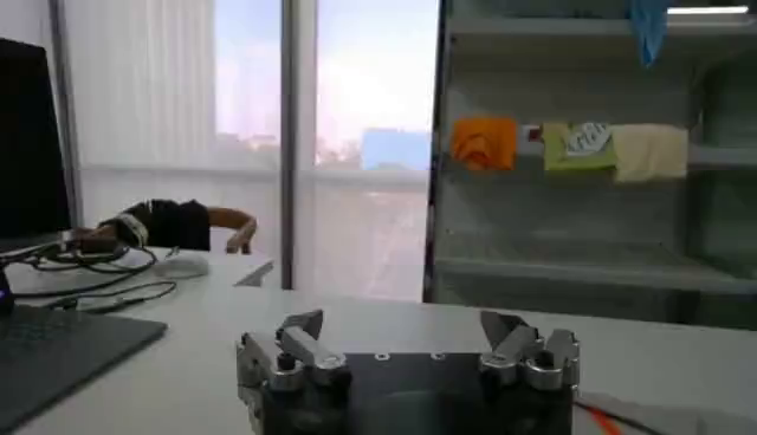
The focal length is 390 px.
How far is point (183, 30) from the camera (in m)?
1.887
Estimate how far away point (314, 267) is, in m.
1.930
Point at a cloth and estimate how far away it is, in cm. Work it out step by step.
Location: (485, 137)
Endpoints: (453, 144), (516, 144)
Size in the image = 516 − 453 = 63 px
Actual size ≈ 17.8 cm
Distance = focal length × actual size / size in the image = 390 × 17.8 / 63 = 110.2 cm
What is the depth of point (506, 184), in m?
1.507
